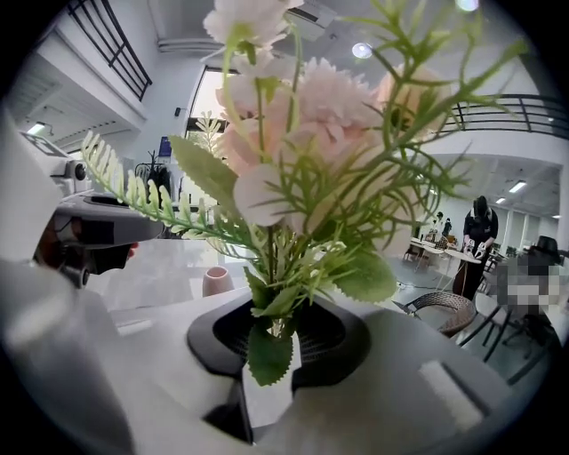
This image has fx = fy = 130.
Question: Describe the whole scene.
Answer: A bunch of pale pink and white flowers with green leaves fills the middle of the view, just beyond a black gripper. Behind it are a white surface with a small pink cup-like container and parts of white and black equipment on the left. The background is a bright indoor space with railings up high, tables and chairs, and a person in dark clothing on the right.

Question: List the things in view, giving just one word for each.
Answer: Flowers, leaves, gripper, cup, table, chair, person, railing, lights

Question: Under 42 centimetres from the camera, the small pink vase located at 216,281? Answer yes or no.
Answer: Yes

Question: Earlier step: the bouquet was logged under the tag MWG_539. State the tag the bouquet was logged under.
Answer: The bouquet was logged under the tag MWG_539.

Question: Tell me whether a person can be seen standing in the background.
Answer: Yes, a person in dark clothing is standing in the background on the right.

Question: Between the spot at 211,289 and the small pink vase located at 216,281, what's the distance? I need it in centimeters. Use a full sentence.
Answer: Measured in 3D, the distance from the spot at 211,289 to the small pink vase located at 216,281 is 1.6 centimetres.

